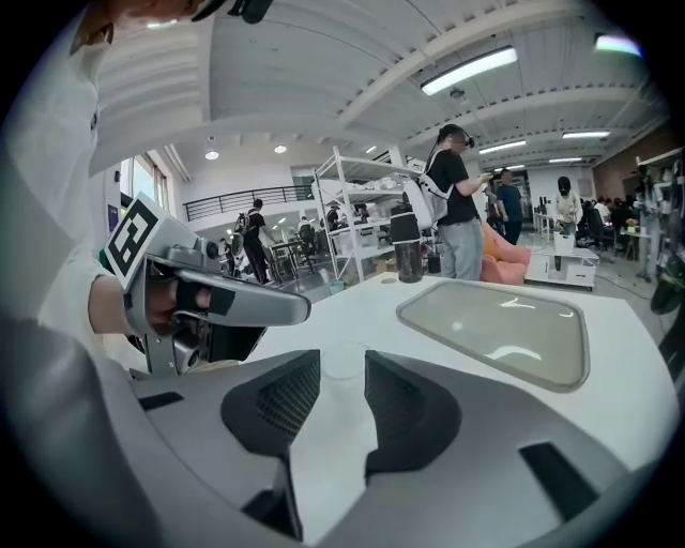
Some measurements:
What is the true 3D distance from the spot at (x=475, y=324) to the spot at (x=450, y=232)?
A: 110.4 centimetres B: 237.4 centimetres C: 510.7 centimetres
A
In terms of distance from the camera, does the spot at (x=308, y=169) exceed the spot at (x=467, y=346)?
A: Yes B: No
A
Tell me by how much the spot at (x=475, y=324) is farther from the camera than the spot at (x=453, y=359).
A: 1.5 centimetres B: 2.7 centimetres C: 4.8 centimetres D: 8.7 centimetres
C
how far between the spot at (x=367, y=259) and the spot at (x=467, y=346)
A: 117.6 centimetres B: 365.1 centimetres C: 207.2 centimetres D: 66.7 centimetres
C
